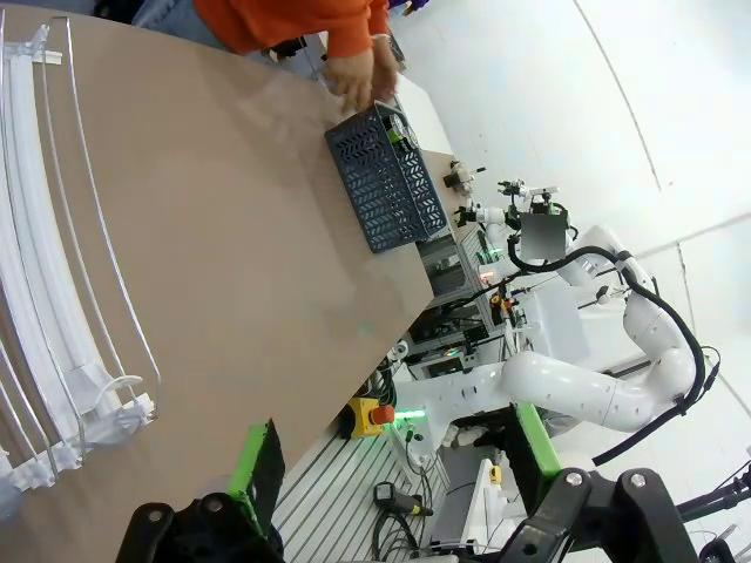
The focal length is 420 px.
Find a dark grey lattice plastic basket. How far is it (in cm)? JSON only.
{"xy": [392, 194], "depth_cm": 81.4}
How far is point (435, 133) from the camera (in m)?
2.83
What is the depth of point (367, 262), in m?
0.83
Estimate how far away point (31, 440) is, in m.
0.22
